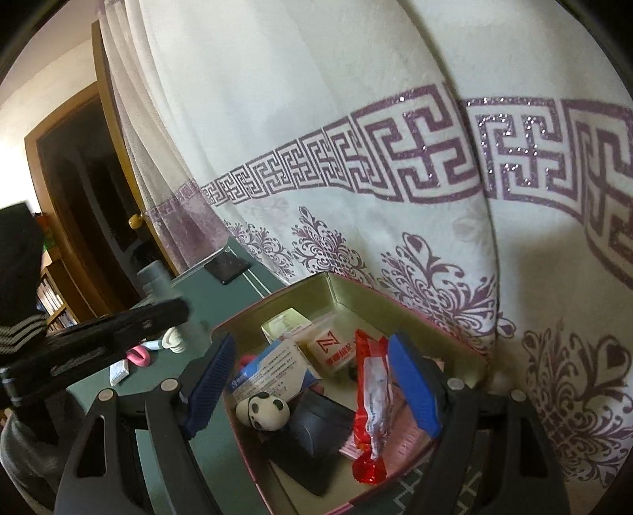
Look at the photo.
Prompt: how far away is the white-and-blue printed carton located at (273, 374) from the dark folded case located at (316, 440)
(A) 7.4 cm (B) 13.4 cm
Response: A

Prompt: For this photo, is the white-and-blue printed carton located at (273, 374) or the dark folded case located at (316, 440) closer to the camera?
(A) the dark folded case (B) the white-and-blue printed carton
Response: A

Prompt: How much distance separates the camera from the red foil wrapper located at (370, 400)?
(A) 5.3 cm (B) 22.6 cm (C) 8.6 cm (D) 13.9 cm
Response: D

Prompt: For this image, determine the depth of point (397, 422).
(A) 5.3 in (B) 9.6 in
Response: A

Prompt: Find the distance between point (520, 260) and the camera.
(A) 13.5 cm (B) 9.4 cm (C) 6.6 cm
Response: B

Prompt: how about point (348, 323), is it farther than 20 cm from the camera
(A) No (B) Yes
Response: B

